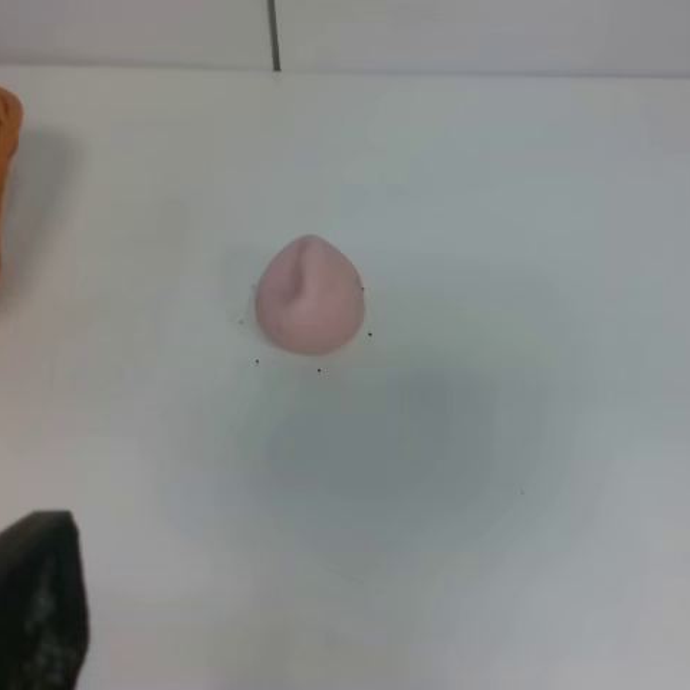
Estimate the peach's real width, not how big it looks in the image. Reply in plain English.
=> The real width of the peach is roughly 63 millimeters.
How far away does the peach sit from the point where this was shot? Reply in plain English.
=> The peach lies at roughly 471 millimeters from the camera.
